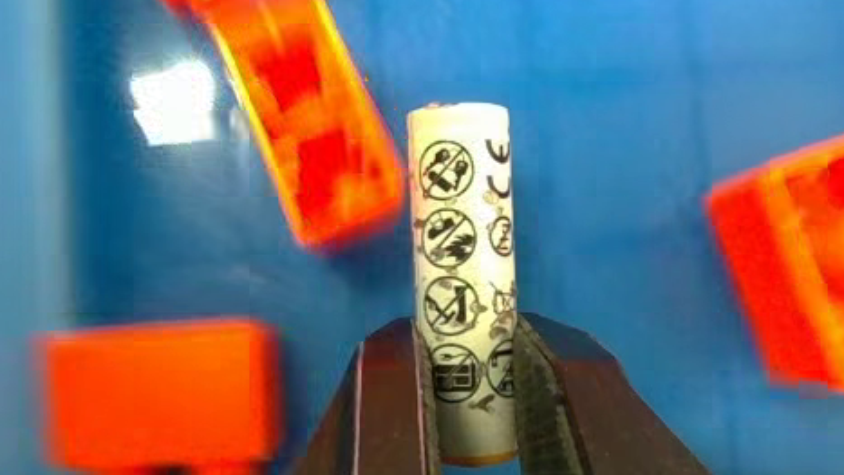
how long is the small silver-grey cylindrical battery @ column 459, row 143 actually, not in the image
approx. 4.8 cm
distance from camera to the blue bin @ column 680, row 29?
approx. 13.0 cm
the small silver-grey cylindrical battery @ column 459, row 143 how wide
approx. 1.3 cm
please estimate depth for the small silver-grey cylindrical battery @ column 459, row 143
approx. 9.6 cm
